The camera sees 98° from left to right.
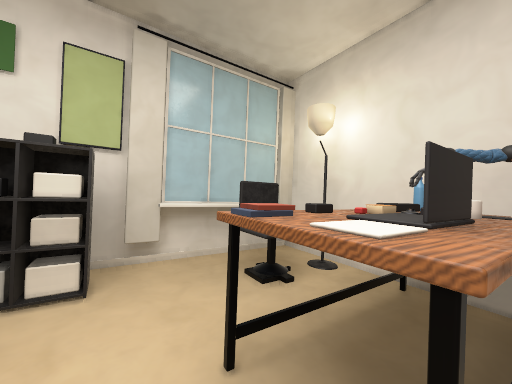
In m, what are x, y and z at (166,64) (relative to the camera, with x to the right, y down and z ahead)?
(-1.003, -1.428, 2.508)

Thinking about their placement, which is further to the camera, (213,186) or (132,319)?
(213,186)

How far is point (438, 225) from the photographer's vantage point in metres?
0.71

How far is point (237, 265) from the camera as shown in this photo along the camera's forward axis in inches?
41.38

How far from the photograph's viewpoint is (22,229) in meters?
1.57

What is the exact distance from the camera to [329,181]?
298.0cm

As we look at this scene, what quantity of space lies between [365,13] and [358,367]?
298.4 centimetres

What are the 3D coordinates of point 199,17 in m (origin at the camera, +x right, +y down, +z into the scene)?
(-0.609, -1.880, 2.412)

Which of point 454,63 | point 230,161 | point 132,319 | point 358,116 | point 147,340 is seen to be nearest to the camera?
point 147,340

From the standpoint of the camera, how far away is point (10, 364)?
103.2 cm

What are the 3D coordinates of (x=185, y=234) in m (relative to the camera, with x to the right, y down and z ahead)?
(-0.891, 0.537, 2.829)

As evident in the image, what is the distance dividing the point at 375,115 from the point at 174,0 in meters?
2.39

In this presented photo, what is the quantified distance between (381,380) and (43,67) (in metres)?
3.41

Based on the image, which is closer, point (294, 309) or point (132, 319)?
point (294, 309)

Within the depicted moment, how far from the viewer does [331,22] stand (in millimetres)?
2410

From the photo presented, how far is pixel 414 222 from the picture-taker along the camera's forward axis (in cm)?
72.9

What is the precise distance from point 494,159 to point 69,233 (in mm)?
2761

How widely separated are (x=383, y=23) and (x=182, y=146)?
2596 mm

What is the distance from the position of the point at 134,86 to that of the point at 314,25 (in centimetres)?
204.8

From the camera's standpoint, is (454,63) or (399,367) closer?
(399,367)

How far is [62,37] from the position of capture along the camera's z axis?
214.6 centimetres

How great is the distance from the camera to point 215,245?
3.06 m

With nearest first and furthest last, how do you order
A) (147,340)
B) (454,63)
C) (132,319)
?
(147,340) → (132,319) → (454,63)
